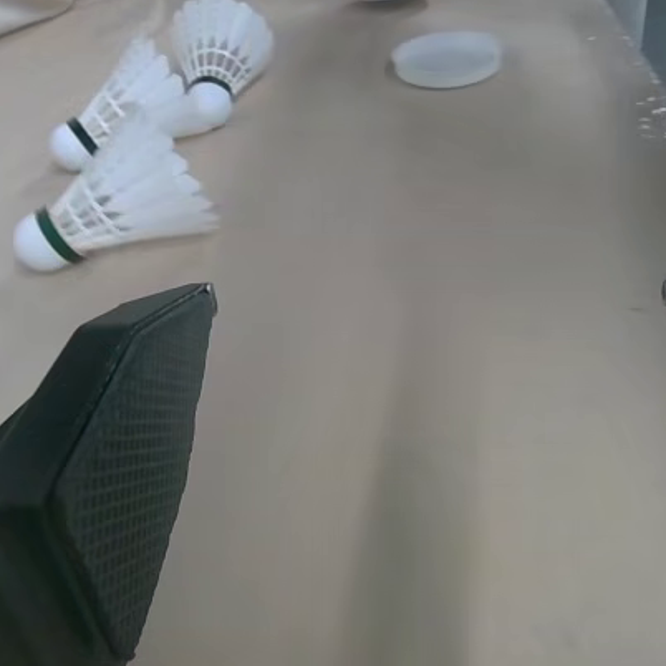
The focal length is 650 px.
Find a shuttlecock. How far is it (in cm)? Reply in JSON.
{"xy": [224, 42], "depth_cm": 38.3}
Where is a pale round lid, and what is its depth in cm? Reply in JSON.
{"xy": [438, 58], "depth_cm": 41.1}
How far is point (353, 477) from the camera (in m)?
0.185
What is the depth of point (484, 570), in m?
0.160
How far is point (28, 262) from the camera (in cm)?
27.1
